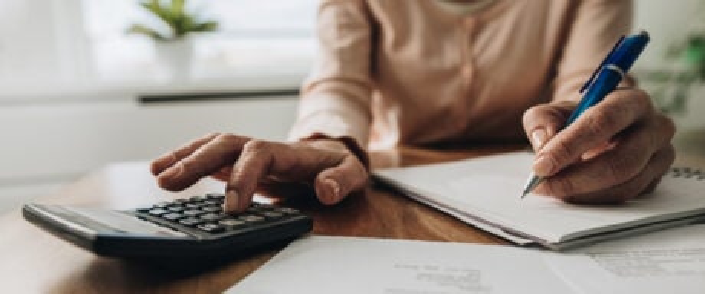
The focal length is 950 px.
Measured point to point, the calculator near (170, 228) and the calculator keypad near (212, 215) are 3.7 centimeters apart.
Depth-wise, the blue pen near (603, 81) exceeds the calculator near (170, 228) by 9.1 centimeters.
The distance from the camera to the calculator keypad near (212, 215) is 57.4 centimeters.
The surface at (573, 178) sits 60.8 centimeters from the camera.
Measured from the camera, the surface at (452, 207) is 62.7 centimeters away.
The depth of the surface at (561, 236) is 54.3 centimeters.
